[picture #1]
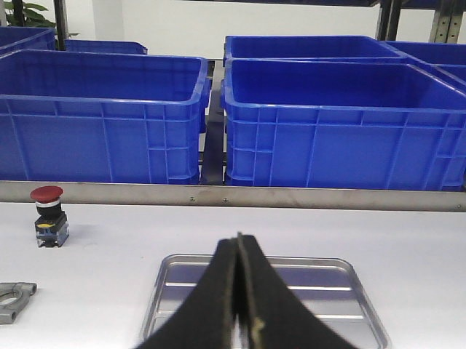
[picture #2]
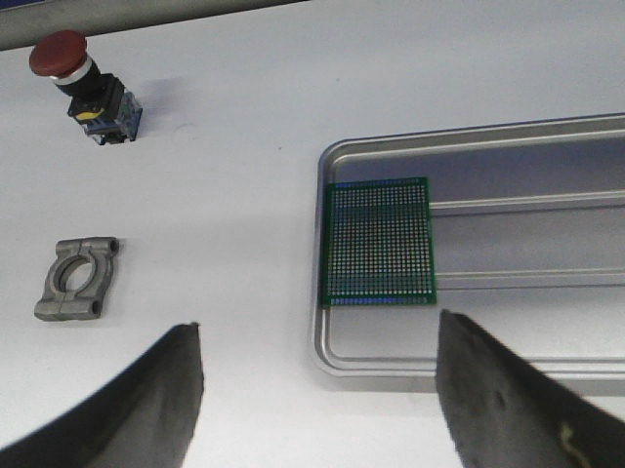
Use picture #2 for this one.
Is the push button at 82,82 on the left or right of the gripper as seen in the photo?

left

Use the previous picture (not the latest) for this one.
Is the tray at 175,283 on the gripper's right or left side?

left

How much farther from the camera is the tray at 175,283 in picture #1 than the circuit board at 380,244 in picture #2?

0.15 metres

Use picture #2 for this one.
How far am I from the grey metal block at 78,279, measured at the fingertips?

approximately 0.24 metres

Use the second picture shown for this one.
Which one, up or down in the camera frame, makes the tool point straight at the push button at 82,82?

up

